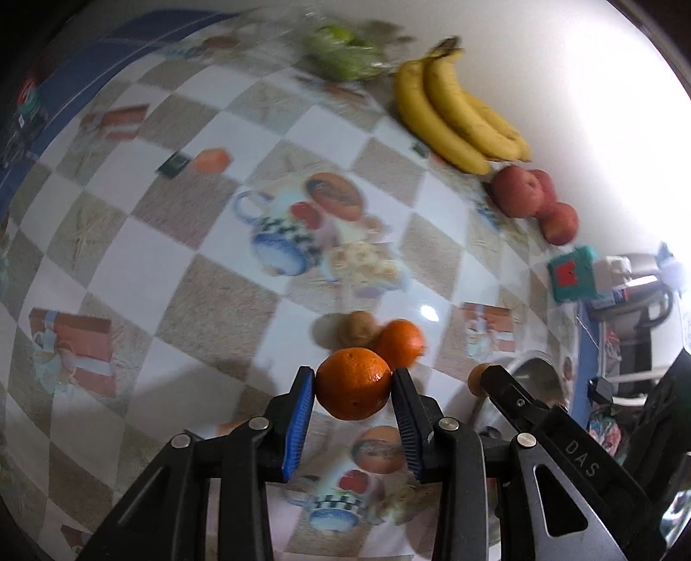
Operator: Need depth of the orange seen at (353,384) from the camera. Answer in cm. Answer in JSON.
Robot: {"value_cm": 10.7}
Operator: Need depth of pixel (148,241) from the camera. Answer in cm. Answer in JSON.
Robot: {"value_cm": 13.7}
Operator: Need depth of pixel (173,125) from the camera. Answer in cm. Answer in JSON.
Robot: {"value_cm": 15.0}
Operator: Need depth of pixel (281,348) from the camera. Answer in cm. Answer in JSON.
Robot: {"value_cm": 16.4}
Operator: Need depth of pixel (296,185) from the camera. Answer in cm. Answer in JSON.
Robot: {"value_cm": 18.7}
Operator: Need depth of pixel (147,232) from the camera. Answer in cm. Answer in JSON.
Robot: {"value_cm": 13.8}
